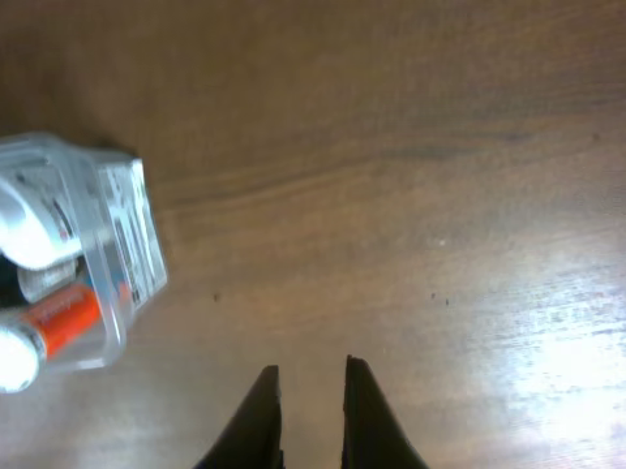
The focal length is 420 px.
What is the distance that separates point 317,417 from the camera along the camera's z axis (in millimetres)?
348

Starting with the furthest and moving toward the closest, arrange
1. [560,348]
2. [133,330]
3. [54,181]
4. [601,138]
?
[133,330] → [560,348] → [601,138] → [54,181]

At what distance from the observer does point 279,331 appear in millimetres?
333

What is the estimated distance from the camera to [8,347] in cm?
18.9

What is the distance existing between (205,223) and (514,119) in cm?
22.8

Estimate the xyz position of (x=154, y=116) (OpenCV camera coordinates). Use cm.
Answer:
(-11.6, -8.6, 30.4)

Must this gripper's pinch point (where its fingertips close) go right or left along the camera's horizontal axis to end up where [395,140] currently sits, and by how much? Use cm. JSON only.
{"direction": "right", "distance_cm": 6.1}

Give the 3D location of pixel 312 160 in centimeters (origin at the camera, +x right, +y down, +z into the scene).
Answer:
(-0.1, -5.2, 30.2)

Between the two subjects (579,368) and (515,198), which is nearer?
(515,198)

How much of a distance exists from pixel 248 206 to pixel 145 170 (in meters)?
0.08

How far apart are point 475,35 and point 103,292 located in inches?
10.87

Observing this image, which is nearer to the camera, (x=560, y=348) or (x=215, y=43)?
(x=215, y=43)

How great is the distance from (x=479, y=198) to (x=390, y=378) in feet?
0.50

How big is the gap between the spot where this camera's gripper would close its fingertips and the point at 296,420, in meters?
0.28

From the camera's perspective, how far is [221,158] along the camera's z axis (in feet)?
1.00

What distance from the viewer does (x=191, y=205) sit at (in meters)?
0.32

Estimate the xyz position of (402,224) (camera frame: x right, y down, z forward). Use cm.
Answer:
(6.4, -0.7, 30.7)

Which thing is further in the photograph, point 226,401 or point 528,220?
point 226,401

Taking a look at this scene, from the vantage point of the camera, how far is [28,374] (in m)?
0.19

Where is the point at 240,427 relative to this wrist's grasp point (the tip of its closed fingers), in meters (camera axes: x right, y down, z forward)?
(-0.007, -0.004, -0.029)

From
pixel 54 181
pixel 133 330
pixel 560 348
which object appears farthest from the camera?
pixel 133 330

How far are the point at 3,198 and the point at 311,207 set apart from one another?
187mm

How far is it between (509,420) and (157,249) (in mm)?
301

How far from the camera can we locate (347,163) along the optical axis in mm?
300

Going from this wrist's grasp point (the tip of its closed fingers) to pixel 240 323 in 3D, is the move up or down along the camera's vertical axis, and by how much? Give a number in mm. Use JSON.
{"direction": "down", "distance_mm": 36}

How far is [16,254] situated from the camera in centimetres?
22.3

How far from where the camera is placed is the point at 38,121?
1.024 feet
